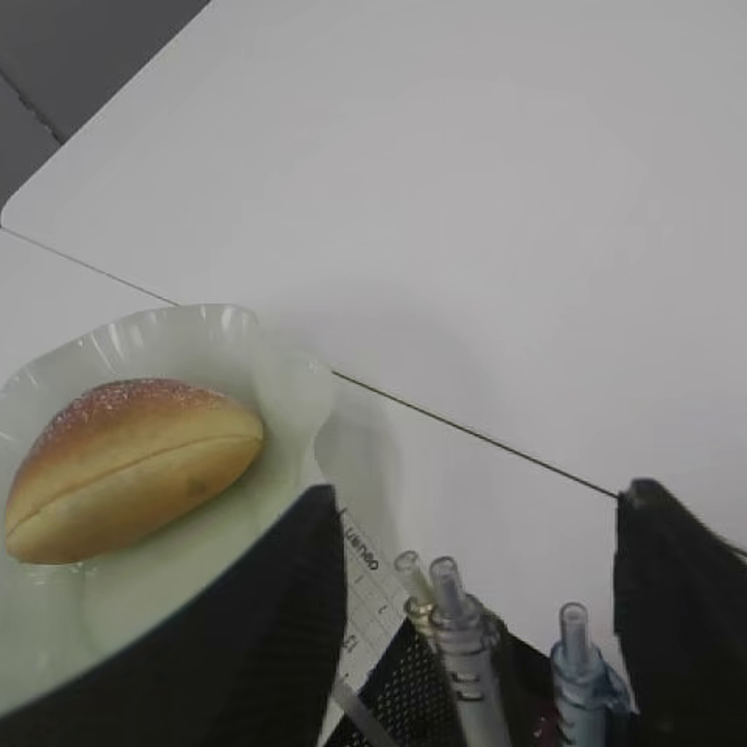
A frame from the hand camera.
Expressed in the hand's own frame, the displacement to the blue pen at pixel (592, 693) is 24mm to the right, 56mm down and 13mm forward.
